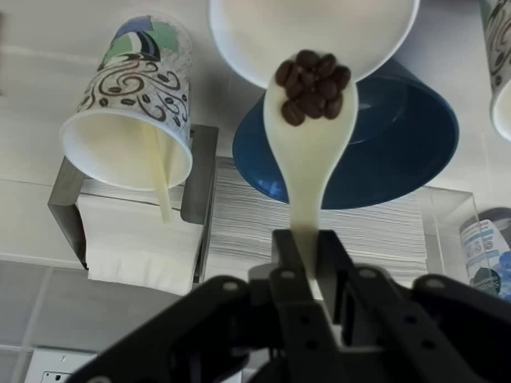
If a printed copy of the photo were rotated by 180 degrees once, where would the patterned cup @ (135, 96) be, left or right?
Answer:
Right
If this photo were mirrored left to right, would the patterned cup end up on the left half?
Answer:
No
